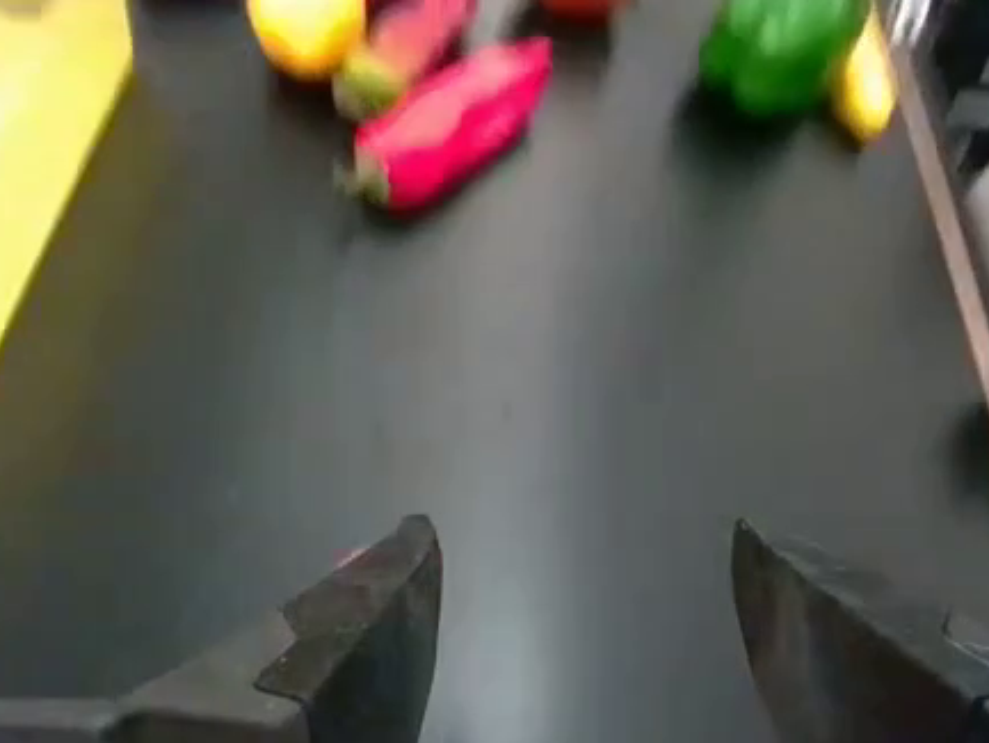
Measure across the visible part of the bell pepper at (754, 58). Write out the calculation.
Actual size: about 7.6 cm
Edges: (702, 58), (843, 58)
Apparent size = 843 - 702 = 141 px
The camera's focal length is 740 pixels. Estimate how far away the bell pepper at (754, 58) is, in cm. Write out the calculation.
Depth = focal length * actual size / apparent size = 740 * 7.6 / 141 = 39.9 cm
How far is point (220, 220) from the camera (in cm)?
33.6
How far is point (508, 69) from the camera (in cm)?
37.0
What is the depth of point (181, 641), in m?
0.253
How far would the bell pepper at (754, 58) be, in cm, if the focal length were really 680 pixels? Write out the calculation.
Depth = focal length * actual size / apparent size = 680 * 7.6 / 141 = 36.7 cm
